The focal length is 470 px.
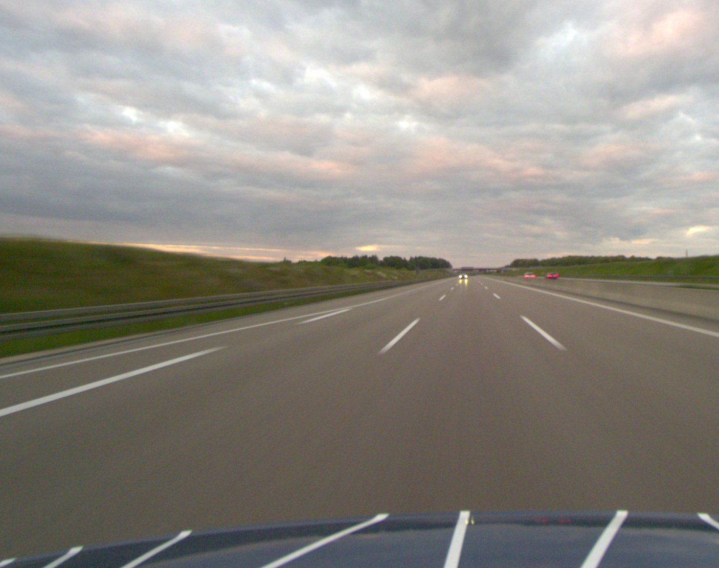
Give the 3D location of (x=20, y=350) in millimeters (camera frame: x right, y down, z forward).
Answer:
(-7649, 1561, 13190)

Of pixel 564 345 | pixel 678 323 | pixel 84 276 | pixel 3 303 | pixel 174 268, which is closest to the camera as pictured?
pixel 564 345

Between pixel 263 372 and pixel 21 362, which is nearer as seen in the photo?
pixel 263 372

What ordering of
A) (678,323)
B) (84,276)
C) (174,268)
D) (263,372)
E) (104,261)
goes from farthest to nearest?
(174,268)
(104,261)
(84,276)
(678,323)
(263,372)

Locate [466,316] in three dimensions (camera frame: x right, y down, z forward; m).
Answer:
(4.11, 1.21, 16.97)

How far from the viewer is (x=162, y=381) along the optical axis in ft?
28.9

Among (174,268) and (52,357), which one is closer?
(52,357)

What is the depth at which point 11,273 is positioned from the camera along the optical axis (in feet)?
59.3

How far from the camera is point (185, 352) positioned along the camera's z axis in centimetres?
1200

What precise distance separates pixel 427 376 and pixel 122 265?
19.5 metres

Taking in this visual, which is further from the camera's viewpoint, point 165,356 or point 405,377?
point 165,356

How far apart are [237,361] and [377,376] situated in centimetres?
373

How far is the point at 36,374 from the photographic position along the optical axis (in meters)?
10.3

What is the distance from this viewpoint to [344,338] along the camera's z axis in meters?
12.7

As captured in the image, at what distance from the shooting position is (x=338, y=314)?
820 inches

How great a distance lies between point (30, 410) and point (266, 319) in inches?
503

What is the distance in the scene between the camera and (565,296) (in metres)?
25.3

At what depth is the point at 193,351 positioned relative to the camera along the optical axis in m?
12.0

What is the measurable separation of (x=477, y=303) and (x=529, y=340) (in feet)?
42.5

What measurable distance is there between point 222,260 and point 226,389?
2560 centimetres

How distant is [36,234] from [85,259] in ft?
7.01

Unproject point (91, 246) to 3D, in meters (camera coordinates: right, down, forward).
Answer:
(-11.08, -1.63, 23.49)

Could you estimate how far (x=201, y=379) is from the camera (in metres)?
8.81
